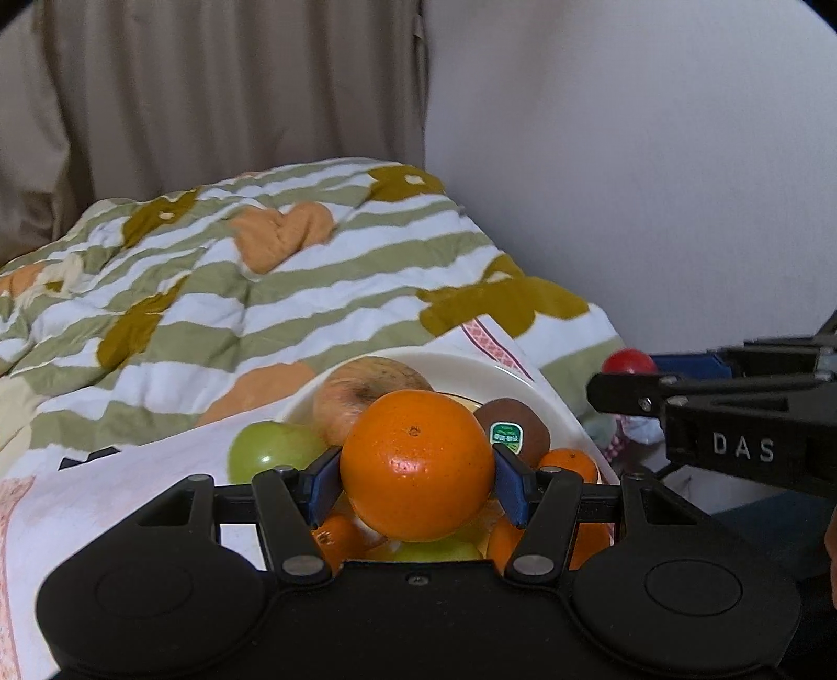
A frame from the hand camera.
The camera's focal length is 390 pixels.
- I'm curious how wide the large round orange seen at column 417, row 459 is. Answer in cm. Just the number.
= 5.3
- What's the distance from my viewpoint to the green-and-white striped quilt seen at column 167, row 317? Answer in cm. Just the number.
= 51.3
